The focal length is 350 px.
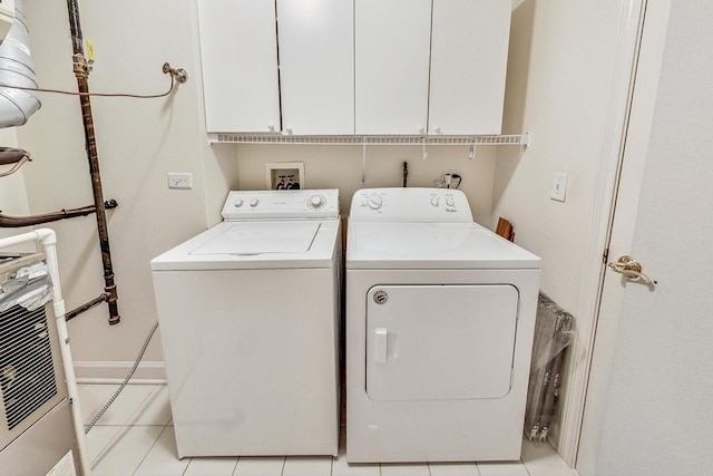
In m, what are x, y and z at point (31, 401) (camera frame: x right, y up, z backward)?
(-1.05, -0.53, -1.12)

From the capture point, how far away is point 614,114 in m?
1.22

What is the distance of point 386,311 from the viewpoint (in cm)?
134

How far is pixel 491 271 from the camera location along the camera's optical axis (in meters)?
1.32

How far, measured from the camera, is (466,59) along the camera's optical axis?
1775 mm

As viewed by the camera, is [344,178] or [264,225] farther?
[344,178]

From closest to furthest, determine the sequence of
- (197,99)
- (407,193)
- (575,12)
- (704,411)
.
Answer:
(704,411)
(575,12)
(197,99)
(407,193)

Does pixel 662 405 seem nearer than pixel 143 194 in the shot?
Yes

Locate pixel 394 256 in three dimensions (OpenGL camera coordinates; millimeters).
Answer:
(148, -73, -1343)

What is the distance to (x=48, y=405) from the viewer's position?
1.19 m

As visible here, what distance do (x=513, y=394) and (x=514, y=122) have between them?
56.1 inches

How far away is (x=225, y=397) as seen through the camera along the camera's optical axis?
4.73 feet

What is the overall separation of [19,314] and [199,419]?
0.77 metres

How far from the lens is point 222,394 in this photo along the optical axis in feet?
4.72

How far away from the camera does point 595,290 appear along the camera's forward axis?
4.39ft

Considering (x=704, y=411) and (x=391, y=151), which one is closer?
(x=704, y=411)

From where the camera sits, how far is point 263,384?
142 centimetres

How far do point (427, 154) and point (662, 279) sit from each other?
1.48 m

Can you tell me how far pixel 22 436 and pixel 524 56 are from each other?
263 cm

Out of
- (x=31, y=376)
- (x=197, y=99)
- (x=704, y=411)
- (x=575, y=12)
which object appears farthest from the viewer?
(x=197, y=99)

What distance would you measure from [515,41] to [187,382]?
238 centimetres

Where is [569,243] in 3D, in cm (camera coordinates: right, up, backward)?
(90, -2, -148)

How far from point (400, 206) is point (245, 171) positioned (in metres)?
1.04
